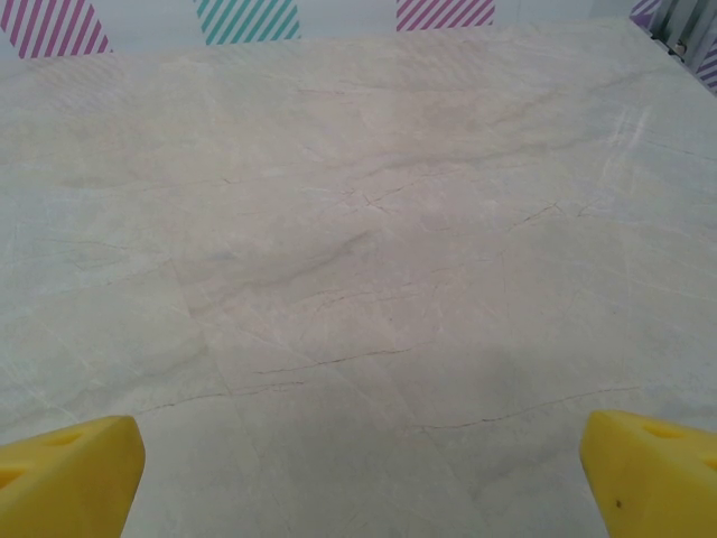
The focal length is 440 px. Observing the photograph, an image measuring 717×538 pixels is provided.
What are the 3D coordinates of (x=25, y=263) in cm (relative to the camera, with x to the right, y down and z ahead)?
(-17.1, -0.3, 22.7)

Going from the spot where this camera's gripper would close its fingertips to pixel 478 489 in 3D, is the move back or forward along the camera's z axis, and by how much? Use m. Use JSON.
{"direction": "forward", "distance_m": 0.055}

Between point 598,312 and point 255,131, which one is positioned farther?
point 255,131

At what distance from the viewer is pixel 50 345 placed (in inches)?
7.64

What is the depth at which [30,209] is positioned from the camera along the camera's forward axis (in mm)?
255

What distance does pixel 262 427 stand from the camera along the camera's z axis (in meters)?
0.17

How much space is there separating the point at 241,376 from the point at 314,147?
15.8 centimetres

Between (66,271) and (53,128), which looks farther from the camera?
(53,128)

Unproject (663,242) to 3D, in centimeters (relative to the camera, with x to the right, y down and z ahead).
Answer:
(15.3, -1.4, 21.4)

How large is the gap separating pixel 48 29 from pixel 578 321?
0.48 metres

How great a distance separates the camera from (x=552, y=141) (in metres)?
0.27

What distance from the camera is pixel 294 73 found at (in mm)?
346

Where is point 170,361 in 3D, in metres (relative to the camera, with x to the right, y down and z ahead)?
(-0.077, 0.039, 0.186)

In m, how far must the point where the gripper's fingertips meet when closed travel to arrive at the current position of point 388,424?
0.08

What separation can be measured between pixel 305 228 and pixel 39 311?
0.435 ft

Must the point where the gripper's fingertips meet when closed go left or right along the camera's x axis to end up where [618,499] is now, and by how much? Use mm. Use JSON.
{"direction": "right", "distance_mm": 49}

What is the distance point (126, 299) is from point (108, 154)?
0.431 ft

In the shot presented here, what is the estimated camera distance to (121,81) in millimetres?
352

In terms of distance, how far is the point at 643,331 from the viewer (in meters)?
0.18

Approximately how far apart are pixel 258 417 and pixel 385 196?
0.14 metres

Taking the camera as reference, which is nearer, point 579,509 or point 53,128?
point 579,509

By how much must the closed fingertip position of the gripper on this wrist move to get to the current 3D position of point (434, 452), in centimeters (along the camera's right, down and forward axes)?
(2.7, 3.0, 6.4)

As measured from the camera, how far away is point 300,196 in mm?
250

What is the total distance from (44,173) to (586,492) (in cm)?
33.4

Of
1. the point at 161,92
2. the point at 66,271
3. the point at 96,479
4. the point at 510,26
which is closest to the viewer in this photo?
the point at 96,479

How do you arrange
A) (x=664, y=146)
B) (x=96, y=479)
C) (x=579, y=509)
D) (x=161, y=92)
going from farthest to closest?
(x=161, y=92), (x=664, y=146), (x=579, y=509), (x=96, y=479)

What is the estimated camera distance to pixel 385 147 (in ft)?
0.90
